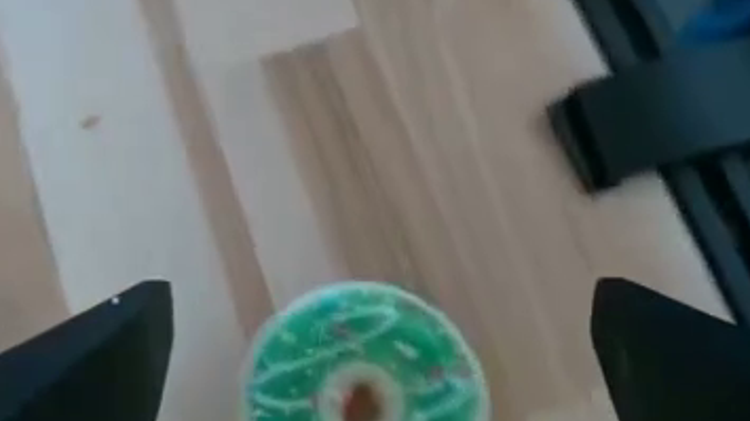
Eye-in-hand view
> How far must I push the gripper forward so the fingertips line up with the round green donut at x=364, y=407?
0.011 m
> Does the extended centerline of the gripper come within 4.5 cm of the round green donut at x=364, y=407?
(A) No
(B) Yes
B
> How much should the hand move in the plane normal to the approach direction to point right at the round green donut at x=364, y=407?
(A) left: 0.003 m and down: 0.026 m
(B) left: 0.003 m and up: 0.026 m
A
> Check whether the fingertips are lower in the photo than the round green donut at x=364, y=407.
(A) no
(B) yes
A
